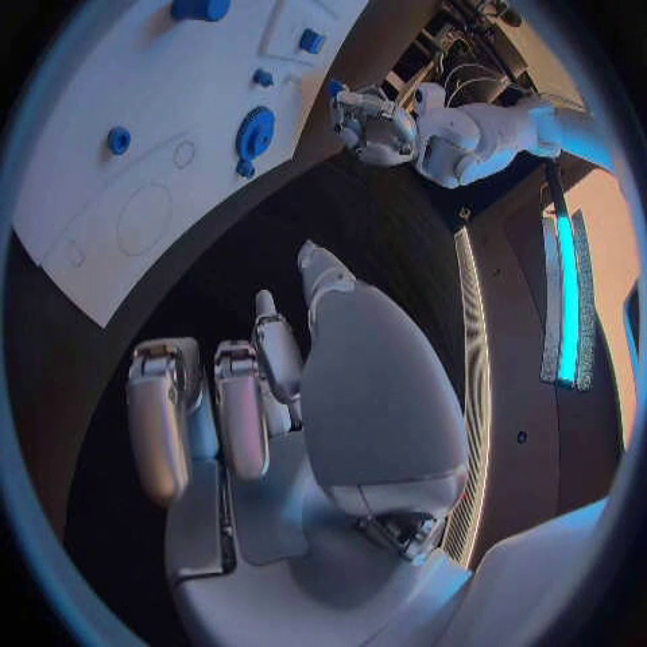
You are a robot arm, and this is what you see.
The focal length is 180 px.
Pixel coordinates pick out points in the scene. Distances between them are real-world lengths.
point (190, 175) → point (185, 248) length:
10.6 centimeters
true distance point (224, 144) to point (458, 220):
290.4 centimeters
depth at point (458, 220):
192.7 centimeters
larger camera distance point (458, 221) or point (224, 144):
point (458, 221)
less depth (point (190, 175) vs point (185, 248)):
point (190, 175)
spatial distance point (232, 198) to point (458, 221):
286.5 centimeters
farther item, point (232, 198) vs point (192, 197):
point (232, 198)
